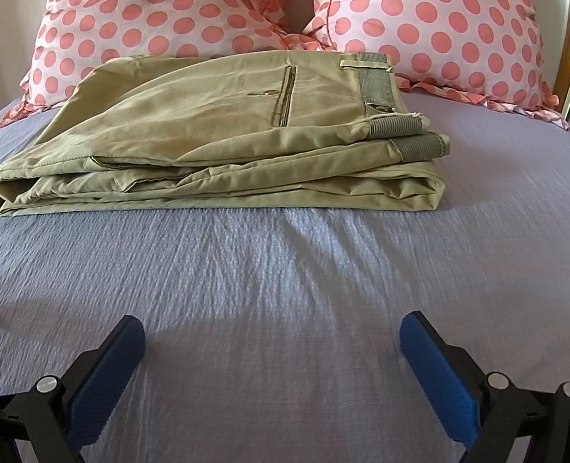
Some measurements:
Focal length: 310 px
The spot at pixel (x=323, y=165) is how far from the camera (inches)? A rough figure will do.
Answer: 6 inches
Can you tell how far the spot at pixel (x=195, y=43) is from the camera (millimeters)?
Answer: 320 millimeters
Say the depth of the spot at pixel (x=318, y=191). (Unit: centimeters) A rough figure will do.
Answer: 17 centimeters
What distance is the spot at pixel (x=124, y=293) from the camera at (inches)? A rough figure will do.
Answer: 5 inches
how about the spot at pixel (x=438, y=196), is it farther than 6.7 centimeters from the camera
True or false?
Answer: True
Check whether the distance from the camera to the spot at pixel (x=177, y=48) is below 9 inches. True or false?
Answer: False
